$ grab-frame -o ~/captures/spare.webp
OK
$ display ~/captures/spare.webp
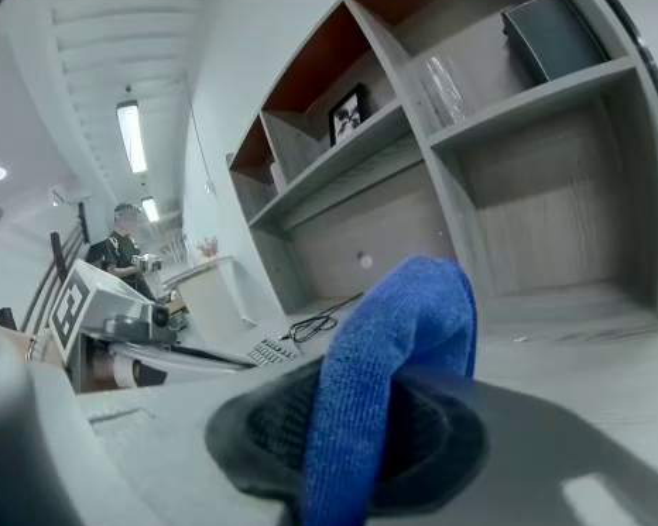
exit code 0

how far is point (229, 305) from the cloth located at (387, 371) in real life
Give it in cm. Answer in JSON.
{"value_cm": 146.5}

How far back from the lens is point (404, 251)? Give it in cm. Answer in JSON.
{"value_cm": 45.9}

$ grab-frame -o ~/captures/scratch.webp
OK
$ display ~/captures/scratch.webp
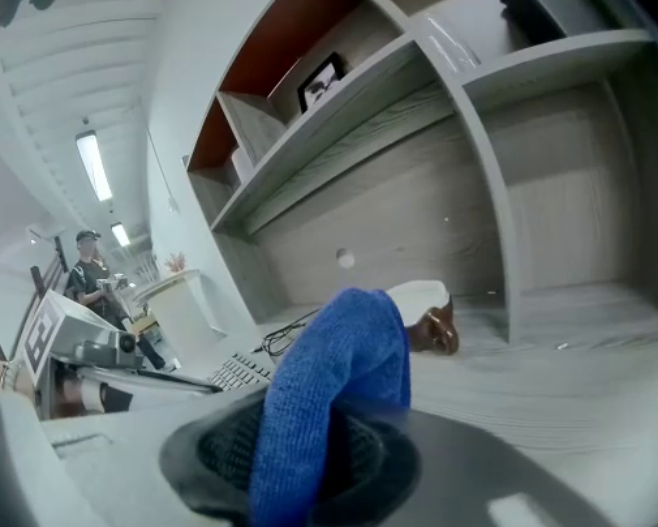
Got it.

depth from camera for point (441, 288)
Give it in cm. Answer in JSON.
{"value_cm": 24.3}

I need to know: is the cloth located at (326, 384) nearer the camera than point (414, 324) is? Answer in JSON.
{"value": true}

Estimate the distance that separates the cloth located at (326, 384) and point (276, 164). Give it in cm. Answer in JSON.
{"value_cm": 35.7}

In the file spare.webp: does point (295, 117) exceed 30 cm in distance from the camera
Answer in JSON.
{"value": true}

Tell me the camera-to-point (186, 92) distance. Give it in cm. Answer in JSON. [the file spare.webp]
{"value_cm": 146.7}

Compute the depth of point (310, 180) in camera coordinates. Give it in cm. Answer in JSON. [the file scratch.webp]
{"value_cm": 41.4}

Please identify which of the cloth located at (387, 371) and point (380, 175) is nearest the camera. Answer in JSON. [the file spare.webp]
{"value": "cloth located at (387, 371)"}

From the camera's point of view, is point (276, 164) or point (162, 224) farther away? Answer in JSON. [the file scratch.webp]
{"value": "point (162, 224)"}

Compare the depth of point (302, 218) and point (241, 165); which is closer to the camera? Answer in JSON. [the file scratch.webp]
{"value": "point (241, 165)"}

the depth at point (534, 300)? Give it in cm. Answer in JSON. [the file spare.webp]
{"value_cm": 25.1}

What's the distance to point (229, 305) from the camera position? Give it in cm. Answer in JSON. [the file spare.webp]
{"value_cm": 135.2}

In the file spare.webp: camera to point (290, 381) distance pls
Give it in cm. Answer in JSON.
{"value_cm": 7.9}

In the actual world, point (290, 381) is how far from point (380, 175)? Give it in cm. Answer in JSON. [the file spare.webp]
{"value_cm": 41.8}

